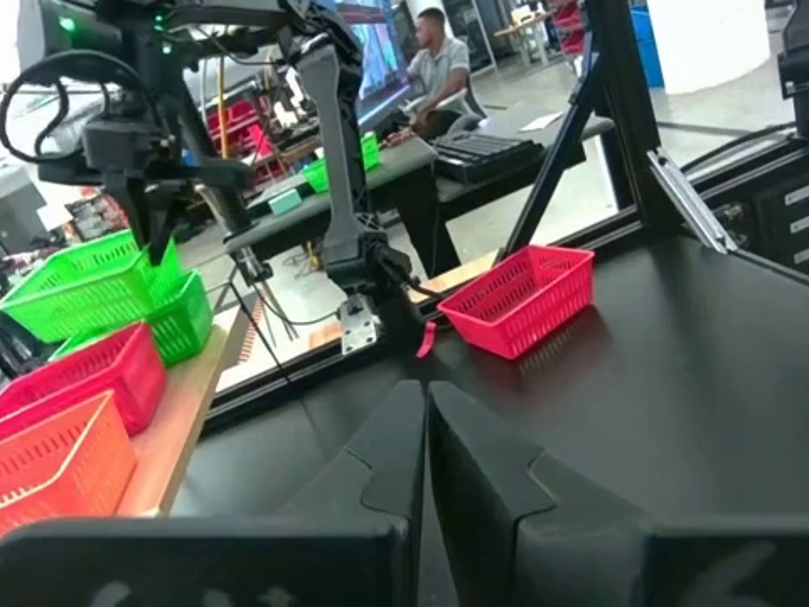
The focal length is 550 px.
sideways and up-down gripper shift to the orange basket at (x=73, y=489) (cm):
19.1 left and 15.6 down
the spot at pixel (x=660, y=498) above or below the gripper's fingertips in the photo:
below
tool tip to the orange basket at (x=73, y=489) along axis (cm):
16.9
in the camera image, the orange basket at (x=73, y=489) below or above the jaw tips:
below
